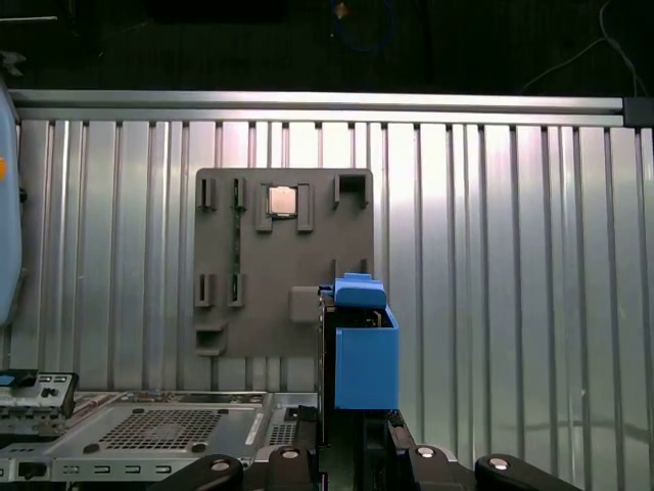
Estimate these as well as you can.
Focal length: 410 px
[INFO] farther from lens, the spot at pixel (63, 76) or the spot at pixel (337, 384): The spot at pixel (63, 76)
[INFO] the spot at pixel (111, 54) → the spot at pixel (342, 428) length: 153 cm
[INFO] Distance (the spot at pixel (63, 76), the spot at pixel (123, 85)): 20 cm
[INFO] camera-nearest of the spot at pixel (111, 54) and the spot at pixel (555, 175): The spot at pixel (555, 175)
[INFO] the spot at pixel (342, 428) z-depth: 13 cm
[INFO] depth reading for the spot at pixel (123, 85): 129 cm
[INFO] spatial distance the spot at pixel (270, 392) to the spot at pixel (337, 384): 37 cm
